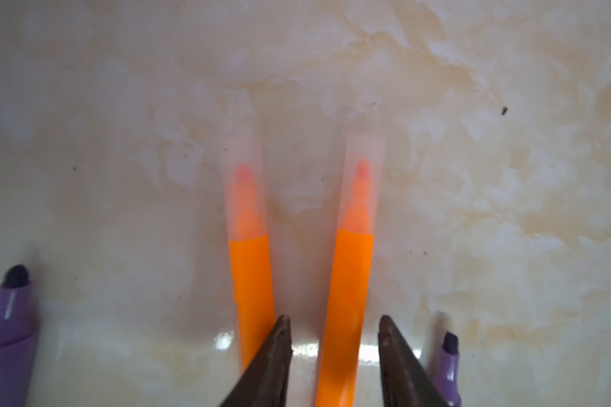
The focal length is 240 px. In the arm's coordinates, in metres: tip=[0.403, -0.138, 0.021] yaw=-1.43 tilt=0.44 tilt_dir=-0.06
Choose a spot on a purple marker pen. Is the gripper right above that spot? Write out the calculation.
Purple marker pen: at (445, 377)
Spot straight below the gripper: (330, 328)
Error right in the picture ≈ 0.051 m
Error up in the picture ≈ -0.025 m
Picture right, in the arm's axes = (cos(yaw), sin(yaw)) = (cos(-1.43), sin(-1.43)) = (0.140, -0.990)
Picture up, in the arm's axes = (-sin(yaw), cos(yaw)) = (0.990, 0.140)
Move = error right · picture right + error up · picture up = 0.051 · (0.140, -0.990) + (-0.025) · (0.990, 0.140) = (-0.018, -0.054) m
Goal = tip + move = (0.403, -0.138) + (-0.018, -0.054) = (0.385, -0.192) m
Distance to move = √((-0.018)² + (-0.054)²) = 0.057 m
Lined up (within 0.02 m)? 0.057 ≥ 0.02, so no
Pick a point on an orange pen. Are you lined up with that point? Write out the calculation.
Orange pen: at (362, 174)
Spot straight below the gripper: (330, 328)
Error right in the picture ≈ 0.014 m
Error up in the picture ≈ 0.058 m
Picture right, in the arm's axes = (cos(yaw), sin(yaw)) = (cos(-1.43), sin(-1.43)) = (0.140, -0.990)
Picture up, in the arm's axes = (-sin(yaw), cos(yaw)) = (0.990, 0.140)
Move = error right · picture right + error up · picture up = 0.014 · (0.140, -0.990) + 0.058 · (0.990, 0.140) = (0.059, -0.006) m
Goal = tip + move = (0.403, -0.138) + (0.059, -0.006) = (0.462, -0.144) m
Distance to move = √(0.059² + (-0.006)²) = 0.059 m
Lined up (within 0.02 m)? 0.059 ≥ 0.02, so no
